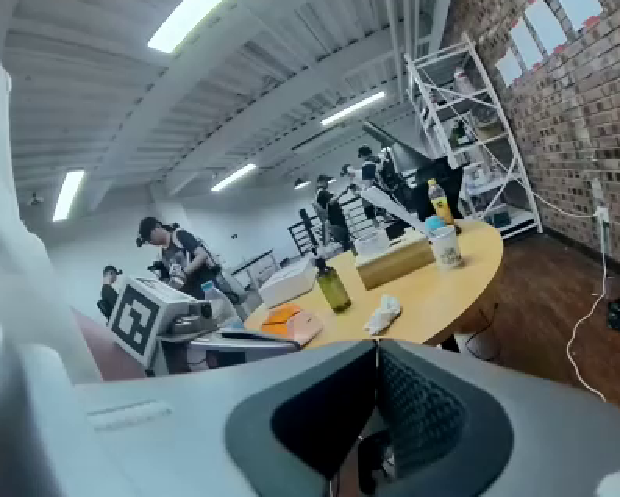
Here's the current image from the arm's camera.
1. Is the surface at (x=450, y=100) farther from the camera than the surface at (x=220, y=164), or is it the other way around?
The surface at (x=220, y=164).
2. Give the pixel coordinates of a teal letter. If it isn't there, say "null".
null
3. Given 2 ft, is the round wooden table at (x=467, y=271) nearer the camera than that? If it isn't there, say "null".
Yes.
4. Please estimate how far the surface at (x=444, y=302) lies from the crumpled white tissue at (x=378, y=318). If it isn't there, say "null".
0.5 ft.
